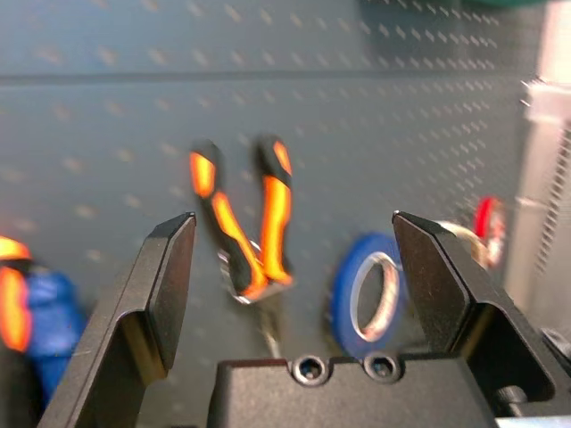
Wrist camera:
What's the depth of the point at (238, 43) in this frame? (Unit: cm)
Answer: 22.9 cm
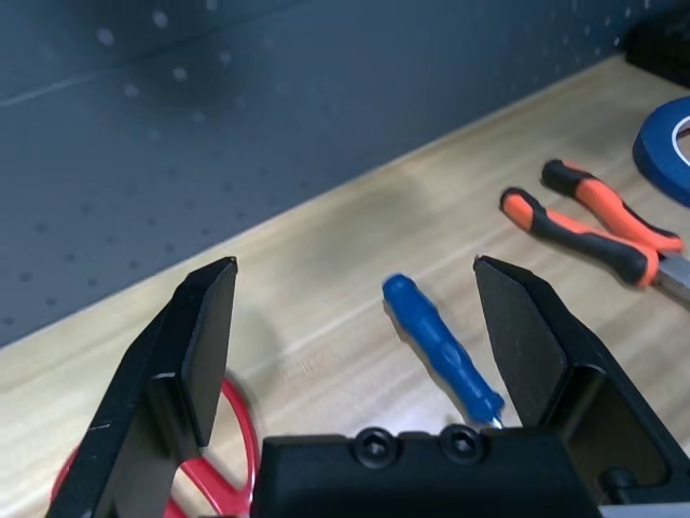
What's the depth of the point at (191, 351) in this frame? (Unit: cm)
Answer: 8.4 cm
